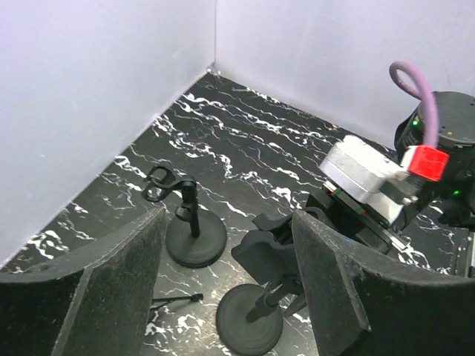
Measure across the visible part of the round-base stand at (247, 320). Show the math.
Real size ≈ 11.0 cm
Opposite edges: (216, 320), (283, 320)
Size in the image = 283 − 216 = 67 px
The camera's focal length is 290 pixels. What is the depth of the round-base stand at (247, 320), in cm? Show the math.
Depth = focal length × real size / size in the image = 290 × 11.0 / 67 = 47.6 cm
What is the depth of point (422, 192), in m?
0.260
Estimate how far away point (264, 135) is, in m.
0.711
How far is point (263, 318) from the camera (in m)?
0.471
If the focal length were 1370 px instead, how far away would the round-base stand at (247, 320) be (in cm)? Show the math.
Depth = focal length × real size / size in the image = 1370 × 11.0 / 67 = 224.9 cm
